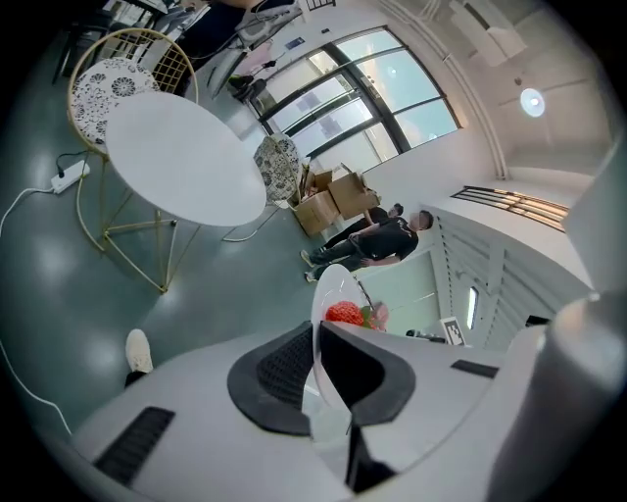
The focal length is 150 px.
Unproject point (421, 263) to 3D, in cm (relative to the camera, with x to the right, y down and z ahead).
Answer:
(291.9, 35.5, 354.7)

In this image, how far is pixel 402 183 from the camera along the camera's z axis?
9.344 ft

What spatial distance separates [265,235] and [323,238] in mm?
1959

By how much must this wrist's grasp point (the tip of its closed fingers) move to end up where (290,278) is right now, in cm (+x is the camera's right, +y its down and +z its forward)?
(-28.2, 26.5, 150.3)

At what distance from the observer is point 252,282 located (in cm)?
111.6

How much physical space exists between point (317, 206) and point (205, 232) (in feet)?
5.724

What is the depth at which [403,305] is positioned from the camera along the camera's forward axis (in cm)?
414.7

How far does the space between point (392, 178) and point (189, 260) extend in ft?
11.909

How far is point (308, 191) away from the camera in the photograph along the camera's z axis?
98.80 inches

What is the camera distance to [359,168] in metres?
3.105

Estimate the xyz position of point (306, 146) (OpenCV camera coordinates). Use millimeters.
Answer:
(-211, -2434, 3055)

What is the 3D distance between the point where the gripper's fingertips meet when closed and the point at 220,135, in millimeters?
625

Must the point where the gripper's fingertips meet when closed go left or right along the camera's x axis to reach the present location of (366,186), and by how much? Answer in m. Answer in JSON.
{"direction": "right", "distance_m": 0.952}

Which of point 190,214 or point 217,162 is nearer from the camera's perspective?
point 190,214

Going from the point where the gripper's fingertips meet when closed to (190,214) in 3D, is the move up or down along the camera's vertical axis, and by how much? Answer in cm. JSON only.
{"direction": "up", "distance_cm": 11.9}

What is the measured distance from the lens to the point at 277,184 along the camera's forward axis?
2.650 feet

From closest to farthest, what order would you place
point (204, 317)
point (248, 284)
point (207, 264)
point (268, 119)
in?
point (204, 317)
point (207, 264)
point (248, 284)
point (268, 119)

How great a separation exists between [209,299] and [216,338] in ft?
0.757

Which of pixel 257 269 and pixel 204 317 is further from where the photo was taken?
pixel 257 269

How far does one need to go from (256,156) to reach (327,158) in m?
2.850

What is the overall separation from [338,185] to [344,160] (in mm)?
1019

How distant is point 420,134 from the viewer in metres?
2.482

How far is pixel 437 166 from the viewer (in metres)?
2.483

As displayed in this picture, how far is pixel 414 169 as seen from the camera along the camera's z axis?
2.656 metres

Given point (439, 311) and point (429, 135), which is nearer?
point (429, 135)

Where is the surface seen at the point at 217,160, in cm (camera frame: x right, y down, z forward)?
(-27.6, -25.4, 33.5)

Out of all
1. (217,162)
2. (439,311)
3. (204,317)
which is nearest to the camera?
(217,162)
